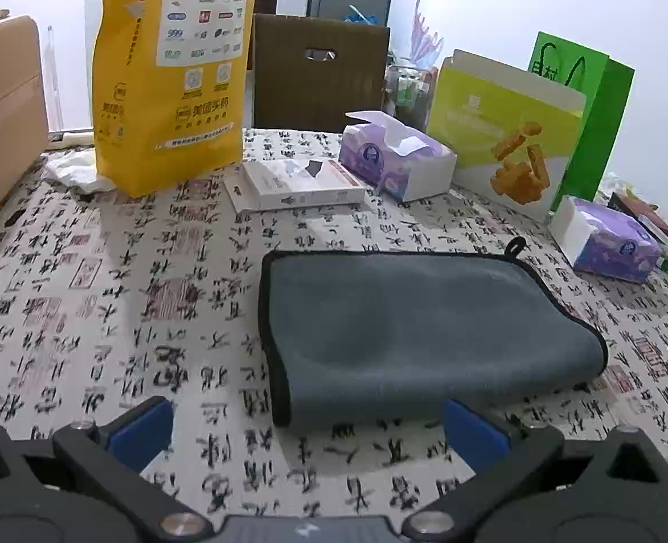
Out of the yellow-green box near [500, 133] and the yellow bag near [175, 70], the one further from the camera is the yellow-green box.
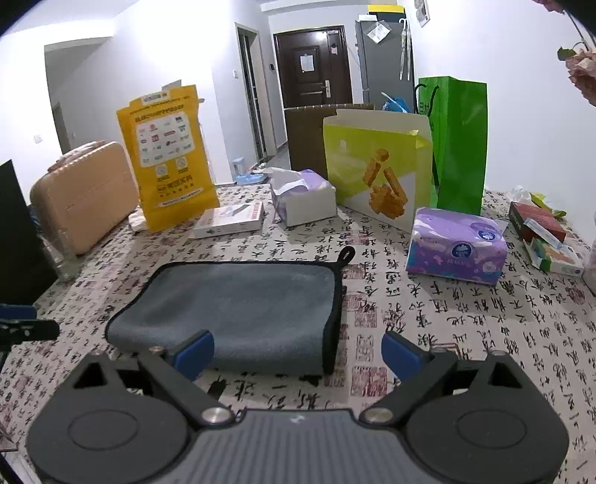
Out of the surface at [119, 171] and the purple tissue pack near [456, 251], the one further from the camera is the surface at [119, 171].
